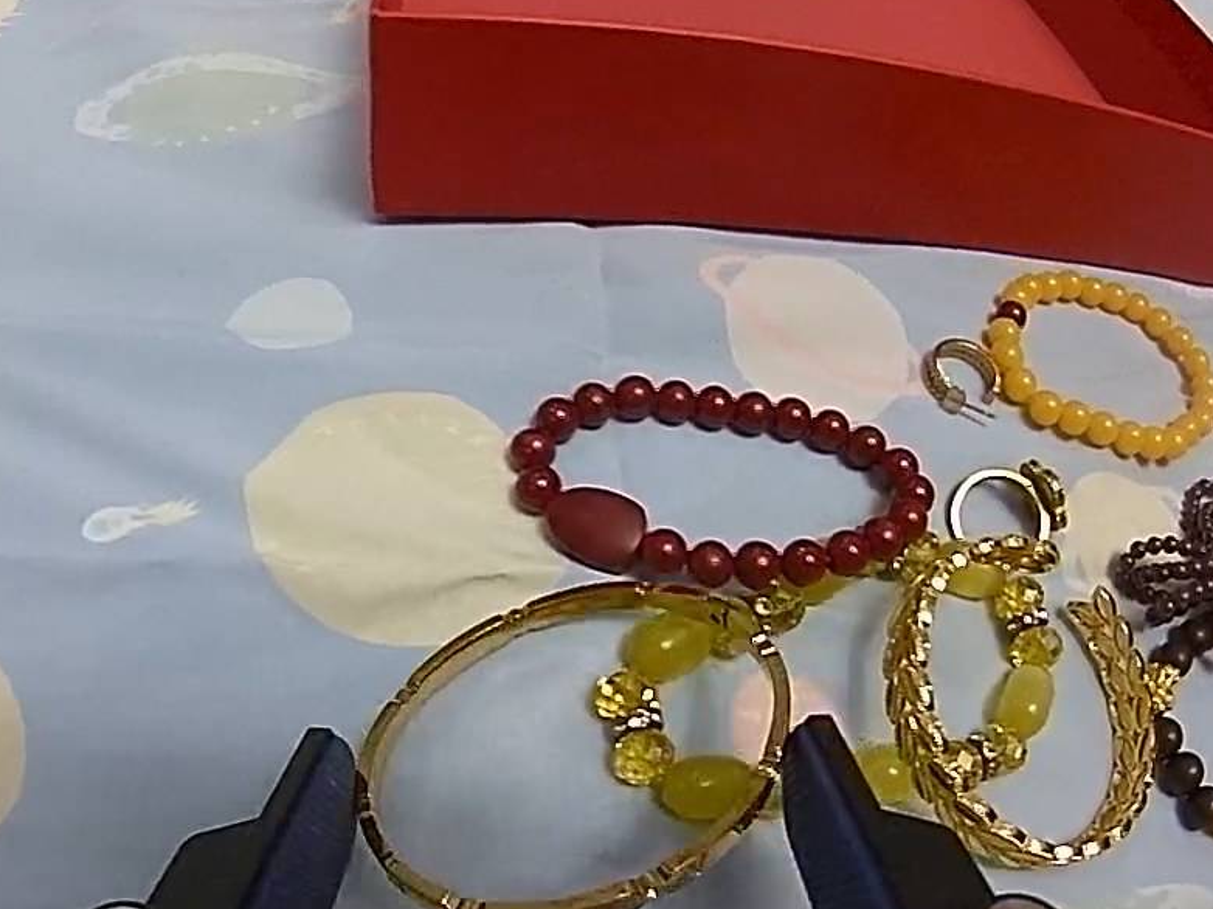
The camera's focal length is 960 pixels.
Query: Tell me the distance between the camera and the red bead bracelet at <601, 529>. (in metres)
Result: 0.155
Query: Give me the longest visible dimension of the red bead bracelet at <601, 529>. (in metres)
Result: 0.074
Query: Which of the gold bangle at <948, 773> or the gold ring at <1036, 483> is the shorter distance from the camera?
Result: gold bangle
